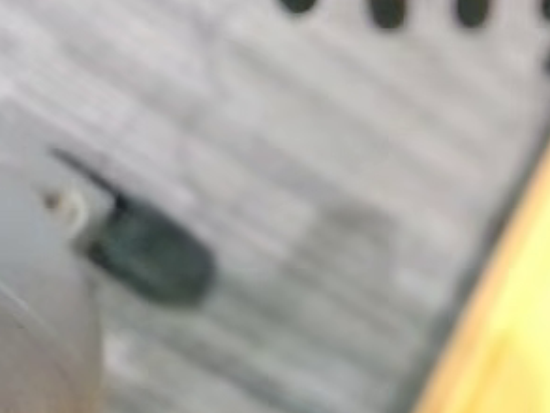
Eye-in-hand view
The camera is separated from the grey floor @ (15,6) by 56.3 centimetres.
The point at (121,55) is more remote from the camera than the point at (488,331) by 17.1 centimetres.
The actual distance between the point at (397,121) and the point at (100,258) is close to 31.7 centimetres.
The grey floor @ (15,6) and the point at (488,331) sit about 49.8 centimetres from each other.
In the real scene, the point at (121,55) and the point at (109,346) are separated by 26.4 centimetres, point to point.
